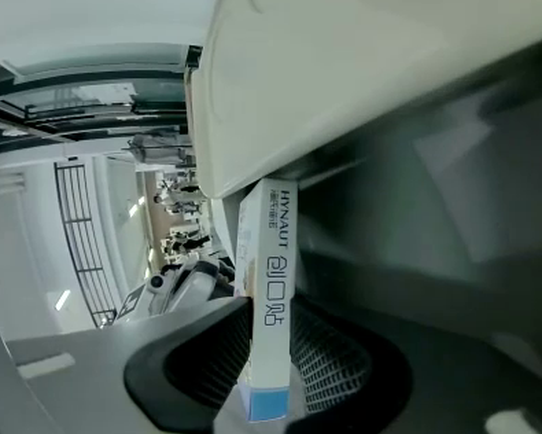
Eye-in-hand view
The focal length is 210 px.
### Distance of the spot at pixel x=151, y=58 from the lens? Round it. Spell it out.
One hundred three centimetres

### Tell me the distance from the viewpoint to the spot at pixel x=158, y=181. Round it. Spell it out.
Four hundred twenty-nine centimetres

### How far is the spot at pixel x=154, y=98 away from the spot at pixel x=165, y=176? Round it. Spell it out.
Two hundred eighty-two centimetres

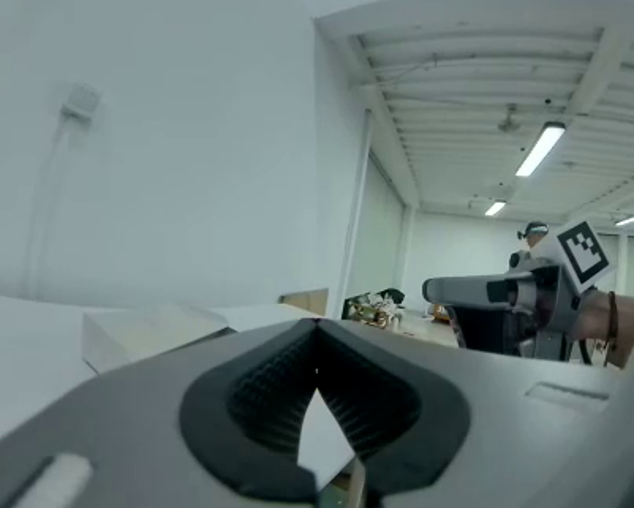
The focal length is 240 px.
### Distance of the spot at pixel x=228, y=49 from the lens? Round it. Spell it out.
Sixty-eight centimetres

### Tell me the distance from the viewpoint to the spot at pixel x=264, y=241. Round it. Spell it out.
One hundred fourteen centimetres

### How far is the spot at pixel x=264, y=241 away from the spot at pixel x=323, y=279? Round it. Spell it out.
Seventy-six centimetres

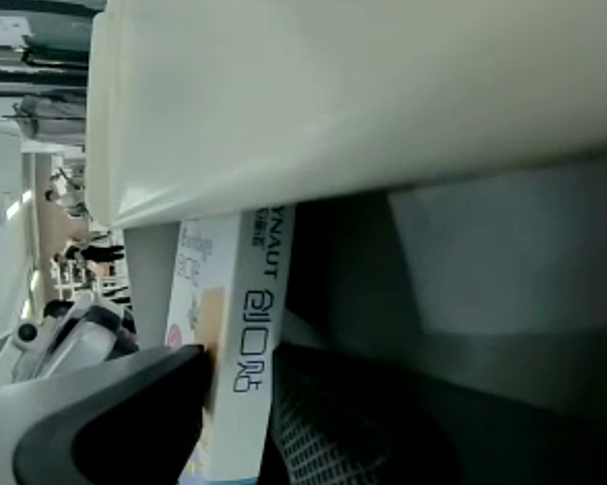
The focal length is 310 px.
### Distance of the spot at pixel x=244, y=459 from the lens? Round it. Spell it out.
Eleven centimetres

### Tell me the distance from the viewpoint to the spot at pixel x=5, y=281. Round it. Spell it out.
Three hundred thirty-nine centimetres

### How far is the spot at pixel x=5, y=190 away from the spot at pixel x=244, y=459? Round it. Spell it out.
Five hundred forty-nine centimetres

